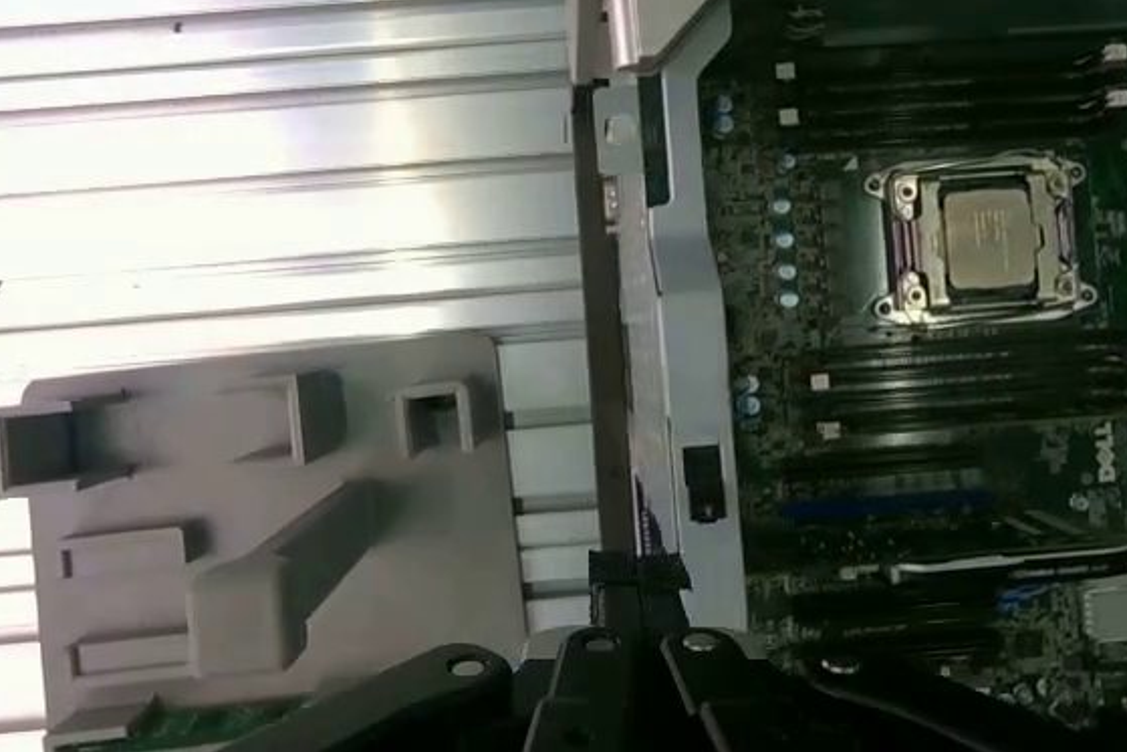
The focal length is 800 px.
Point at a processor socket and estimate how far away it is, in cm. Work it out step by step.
Pixel: (980, 242)
Edge pixels: (889, 249), (1073, 232)
Size in the image = sqrt((1073 - 889)^2 + (249 - 232)^2) = 185 px
Physical size ≈ 8.5 cm
Distance from the camera = focal length * physical size / size in the image = 800 * 8.5 / 185 = 36.8 cm
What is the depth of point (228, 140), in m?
0.374
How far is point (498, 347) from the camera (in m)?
0.373
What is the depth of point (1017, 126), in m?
0.360
